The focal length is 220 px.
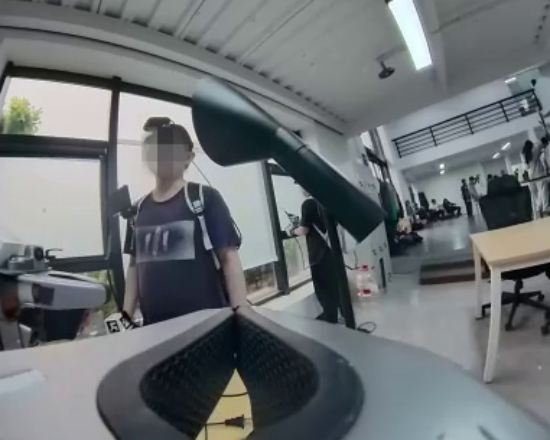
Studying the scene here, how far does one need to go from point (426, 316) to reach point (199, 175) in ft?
8.738

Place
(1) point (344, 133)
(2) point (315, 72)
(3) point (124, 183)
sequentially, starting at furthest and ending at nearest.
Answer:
(1) point (344, 133)
(2) point (315, 72)
(3) point (124, 183)

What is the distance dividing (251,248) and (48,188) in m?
1.898

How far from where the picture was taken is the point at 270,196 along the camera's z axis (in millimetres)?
2549

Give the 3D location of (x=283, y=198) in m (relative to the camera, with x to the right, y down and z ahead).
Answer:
(0.115, -0.276, 2.795)

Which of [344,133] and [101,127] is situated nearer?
[101,127]

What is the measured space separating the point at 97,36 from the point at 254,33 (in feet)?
4.471

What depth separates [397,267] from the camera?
358.6cm

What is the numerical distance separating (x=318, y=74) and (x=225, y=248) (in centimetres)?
261.2

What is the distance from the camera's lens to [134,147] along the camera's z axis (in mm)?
1484

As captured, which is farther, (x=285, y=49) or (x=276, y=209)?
(x=276, y=209)

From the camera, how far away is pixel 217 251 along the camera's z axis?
758 millimetres

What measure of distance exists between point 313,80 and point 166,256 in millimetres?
2779

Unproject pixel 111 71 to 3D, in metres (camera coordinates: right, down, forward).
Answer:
(-1.312, -1.233, 1.239)

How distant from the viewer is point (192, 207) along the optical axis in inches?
29.63

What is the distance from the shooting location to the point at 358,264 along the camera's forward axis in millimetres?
2666

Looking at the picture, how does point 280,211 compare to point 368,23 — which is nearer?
point 368,23

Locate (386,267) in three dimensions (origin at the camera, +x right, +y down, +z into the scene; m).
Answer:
(1.611, 0.695, 3.060)

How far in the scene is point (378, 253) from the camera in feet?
9.597

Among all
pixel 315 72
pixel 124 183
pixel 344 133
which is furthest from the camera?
pixel 344 133

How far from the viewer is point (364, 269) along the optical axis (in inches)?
103.39

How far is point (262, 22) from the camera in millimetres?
1483

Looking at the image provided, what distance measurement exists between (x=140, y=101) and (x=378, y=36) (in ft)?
8.367
